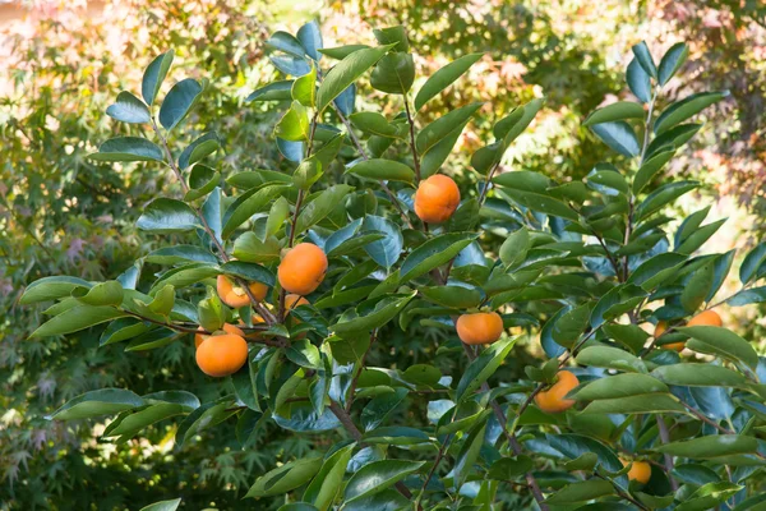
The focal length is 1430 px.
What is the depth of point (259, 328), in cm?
187.3
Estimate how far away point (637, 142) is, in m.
2.400
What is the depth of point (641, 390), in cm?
178.0
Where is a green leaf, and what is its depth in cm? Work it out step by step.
Position in the image: (711, 446)
Edges: (654, 449), (757, 443)
Apparent span = √((757 − 654)² + (449 − 443)²) = 103 px
Physical span ≈ 13.1 cm
Distance = focal length × physical span ÷ apparent span = 1430 × 13.1 ÷ 103 = 181.9 cm
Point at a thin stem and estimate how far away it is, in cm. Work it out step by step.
Position in the image: (208, 228)
Edges: (152, 118), (270, 325)
Apparent span = √((270 − 152)² + (325 − 118)²) = 238 px
Physical span ≈ 31.2 cm
Distance = focal length × physical span ÷ apparent span = 1430 × 31.2 ÷ 238 = 187.5 cm
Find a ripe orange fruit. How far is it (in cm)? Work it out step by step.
Position in the image: (222, 354)
Edges: (197, 363), (247, 346)
Apparent span = √((247 − 197)² + (363 − 346)²) = 53 px
Physical span ≈ 6.6 cm
Distance = focal length × physical span ÷ apparent span = 1430 × 6.6 ÷ 53 = 178.1 cm
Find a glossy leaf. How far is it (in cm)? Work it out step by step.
Position in the image: (347, 73)
Edges: (317, 100), (393, 45)
Apparent span = √((393 − 317)² + (100 − 45)²) = 94 px
Physical span ≈ 11.4 cm
Distance = focal length × physical span ÷ apparent span = 1430 × 11.4 ÷ 94 = 173.4 cm
